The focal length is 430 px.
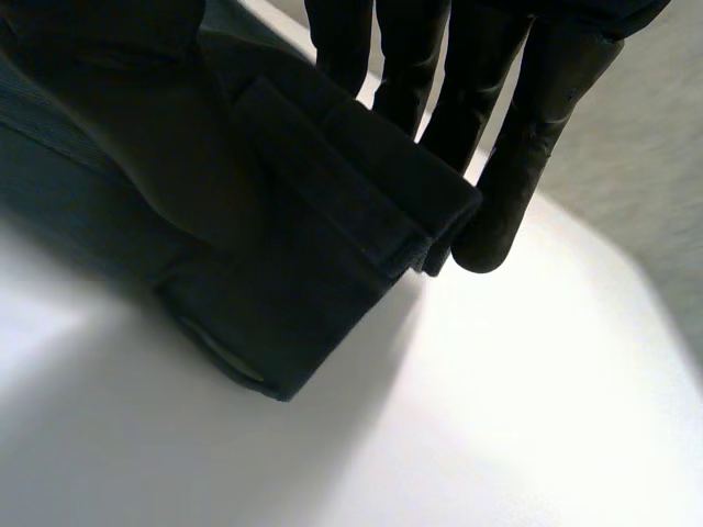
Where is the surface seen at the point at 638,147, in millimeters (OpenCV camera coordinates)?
(392, -151, 577)

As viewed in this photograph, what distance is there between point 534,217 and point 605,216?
0.165 meters

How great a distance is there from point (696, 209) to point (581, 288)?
0.862 ft

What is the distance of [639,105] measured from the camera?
1.826 feet

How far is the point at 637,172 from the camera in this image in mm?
590

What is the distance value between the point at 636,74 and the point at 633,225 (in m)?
0.206

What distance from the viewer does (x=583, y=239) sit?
0.582 meters

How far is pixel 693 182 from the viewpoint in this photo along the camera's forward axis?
57.2 centimetres

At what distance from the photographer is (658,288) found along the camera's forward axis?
0.631 meters

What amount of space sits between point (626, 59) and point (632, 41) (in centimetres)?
2.1

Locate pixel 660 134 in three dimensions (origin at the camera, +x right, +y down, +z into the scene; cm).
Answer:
(41.0, -16.5, 56.1)

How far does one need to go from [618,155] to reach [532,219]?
0.177 meters

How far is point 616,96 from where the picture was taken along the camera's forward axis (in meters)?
0.560

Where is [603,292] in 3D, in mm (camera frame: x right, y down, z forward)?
(300, 38, 503)

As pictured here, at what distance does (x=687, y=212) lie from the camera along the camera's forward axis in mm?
590

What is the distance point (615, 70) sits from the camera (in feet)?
1.802

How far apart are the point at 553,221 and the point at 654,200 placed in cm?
15.9

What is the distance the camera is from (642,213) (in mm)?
609
